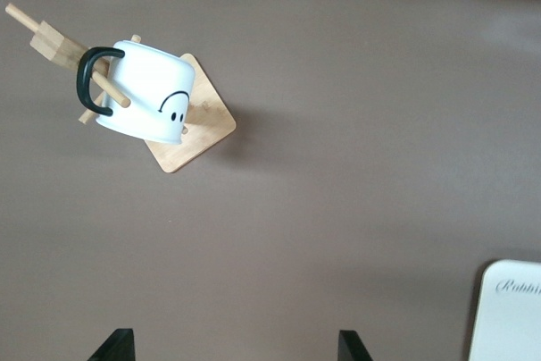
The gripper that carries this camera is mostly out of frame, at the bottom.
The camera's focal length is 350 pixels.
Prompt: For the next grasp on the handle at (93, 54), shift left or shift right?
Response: left

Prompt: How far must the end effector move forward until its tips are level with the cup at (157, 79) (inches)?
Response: roughly 7.6 in

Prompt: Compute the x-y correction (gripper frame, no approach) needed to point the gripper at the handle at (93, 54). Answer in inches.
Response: left: 5.6 in, up: 7.8 in

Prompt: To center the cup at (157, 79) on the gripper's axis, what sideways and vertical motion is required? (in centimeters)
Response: left: 9.0 cm, up: 18.3 cm

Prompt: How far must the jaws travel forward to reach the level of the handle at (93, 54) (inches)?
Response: roughly 6.6 in

